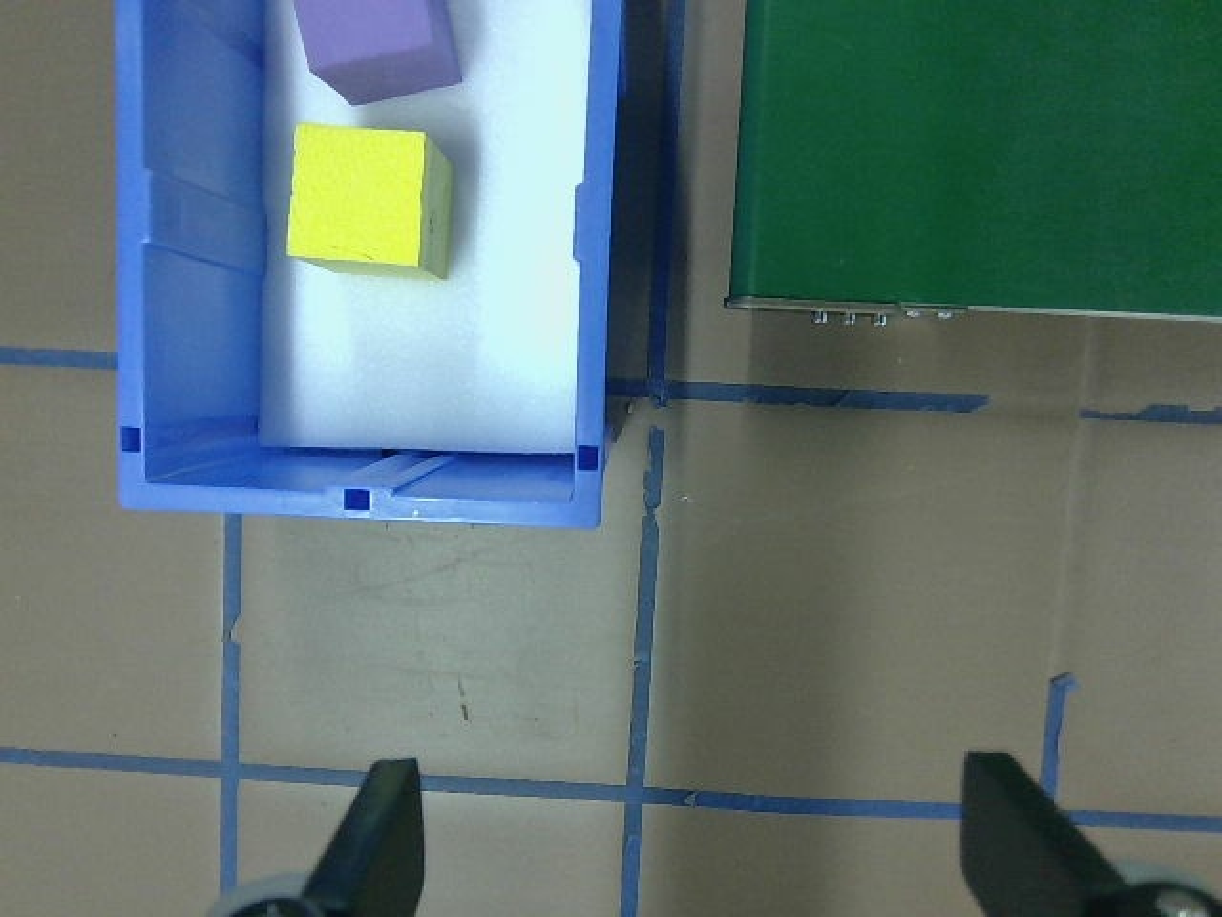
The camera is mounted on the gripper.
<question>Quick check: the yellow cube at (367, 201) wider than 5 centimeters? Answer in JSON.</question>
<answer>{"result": true}</answer>
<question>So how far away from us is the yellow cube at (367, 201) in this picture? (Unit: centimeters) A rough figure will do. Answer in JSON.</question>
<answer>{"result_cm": 40}</answer>
